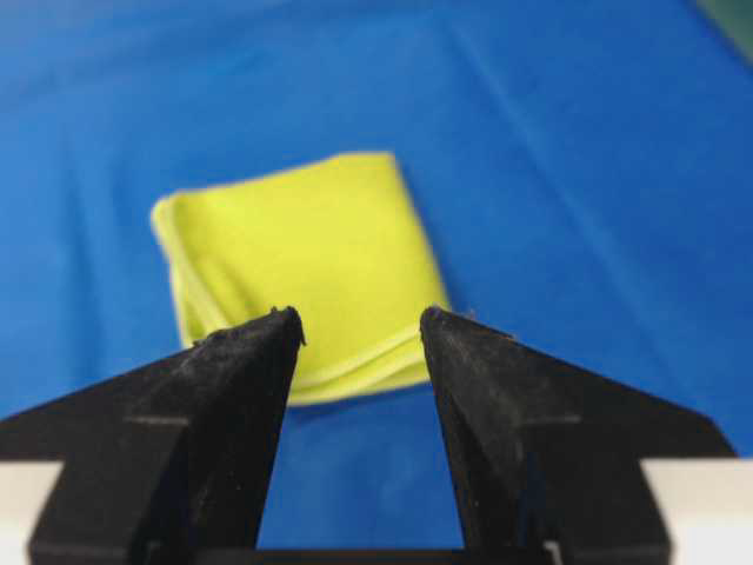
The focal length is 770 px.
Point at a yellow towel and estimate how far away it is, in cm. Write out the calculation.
Pixel: (322, 238)
Edges: (177, 315), (431, 257)
Span in the image = √((431 - 177)² + (315 - 257)²) = 261 px
Real span ≈ 13.8 cm
Depth = focal length × real span / span in the image = 770 × 13.8 / 261 = 40.7 cm
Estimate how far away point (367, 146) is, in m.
0.47
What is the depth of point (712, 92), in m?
0.49
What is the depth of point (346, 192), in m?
0.44
